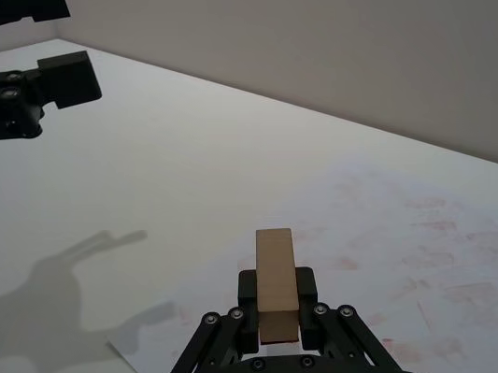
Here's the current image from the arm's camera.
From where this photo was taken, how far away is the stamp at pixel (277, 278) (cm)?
16.8
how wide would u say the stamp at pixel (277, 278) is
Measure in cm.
1.9
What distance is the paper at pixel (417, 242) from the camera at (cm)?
30.7
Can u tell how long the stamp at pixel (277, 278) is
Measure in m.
0.052
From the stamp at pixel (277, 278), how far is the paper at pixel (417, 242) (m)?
0.185
